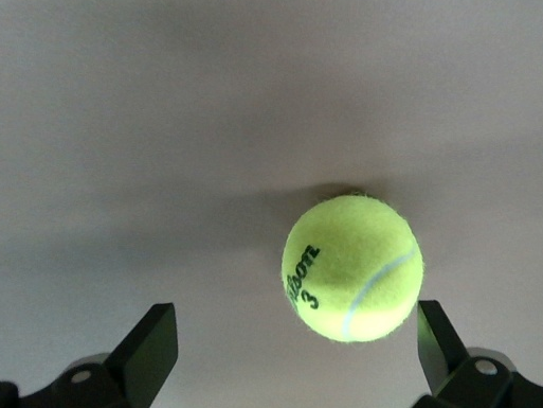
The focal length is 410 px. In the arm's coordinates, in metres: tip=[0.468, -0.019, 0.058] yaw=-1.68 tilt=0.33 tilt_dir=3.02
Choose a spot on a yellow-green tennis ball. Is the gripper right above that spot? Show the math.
Yellow-green tennis ball: pixel (354, 259)
Where the gripper would land: (299, 275)
Error right in the picture ≈ 0.024 m
Error up in the picture ≈ 0.011 m
Picture right, in the arm's axes = (cos(yaw), sin(yaw)) = (cos(-1.68), sin(-1.68)) = (-0.109, -0.994)
Picture up, in the arm's axes = (-sin(yaw), cos(yaw)) = (0.994, -0.109)
Move = error right × picture right + error up × picture up = 0.024 × (-0.109, -0.994) + 0.011 × (0.994, -0.109) = (0.008, -0.025) m
New position = tip + move = (0.468, -0.019) + (0.008, -0.025) = (0.476, -0.044) m
Distance to move = √(0.008² + (-0.025)²) = 0.026 m
Lined up (within 0.02 m)? 0.026 ≥ 0.02, so no
